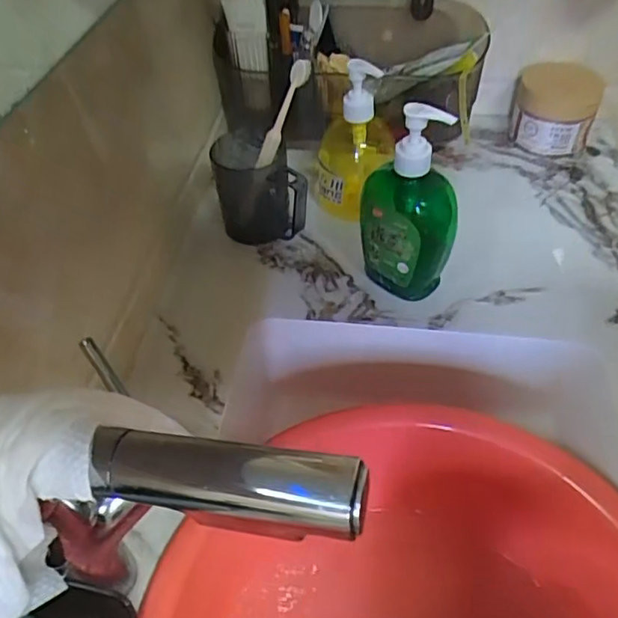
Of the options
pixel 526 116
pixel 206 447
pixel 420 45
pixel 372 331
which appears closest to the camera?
pixel 206 447

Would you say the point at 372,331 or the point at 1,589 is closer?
the point at 1,589

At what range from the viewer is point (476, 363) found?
569 millimetres

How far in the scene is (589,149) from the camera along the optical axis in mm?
722

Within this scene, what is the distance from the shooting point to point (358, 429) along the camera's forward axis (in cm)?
48.4

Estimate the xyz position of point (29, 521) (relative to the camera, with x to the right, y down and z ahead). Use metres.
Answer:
(-0.123, 0.093, 0.257)

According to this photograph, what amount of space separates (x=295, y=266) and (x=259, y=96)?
0.239m

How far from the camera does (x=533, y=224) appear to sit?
64.5 centimetres

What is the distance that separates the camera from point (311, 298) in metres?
0.591

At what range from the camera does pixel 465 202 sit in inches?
26.38

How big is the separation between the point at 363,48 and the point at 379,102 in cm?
26.5

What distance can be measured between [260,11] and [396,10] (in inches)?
7.38

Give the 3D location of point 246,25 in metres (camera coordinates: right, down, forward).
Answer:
(-0.072, -0.326, 0.673)

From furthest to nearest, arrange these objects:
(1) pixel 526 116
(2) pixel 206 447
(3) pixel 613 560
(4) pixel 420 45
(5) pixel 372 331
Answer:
1. (4) pixel 420 45
2. (1) pixel 526 116
3. (5) pixel 372 331
4. (3) pixel 613 560
5. (2) pixel 206 447

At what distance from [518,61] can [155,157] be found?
0.475 metres

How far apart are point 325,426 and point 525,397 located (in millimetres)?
217

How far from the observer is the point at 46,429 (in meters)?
0.250

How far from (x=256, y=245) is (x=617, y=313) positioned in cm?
37.1

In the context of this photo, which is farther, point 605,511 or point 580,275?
point 580,275

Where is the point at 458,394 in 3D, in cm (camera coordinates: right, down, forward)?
(14.9, 8.6, 58.5)

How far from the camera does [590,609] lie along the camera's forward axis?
1.432 feet

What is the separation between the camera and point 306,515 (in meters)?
0.227
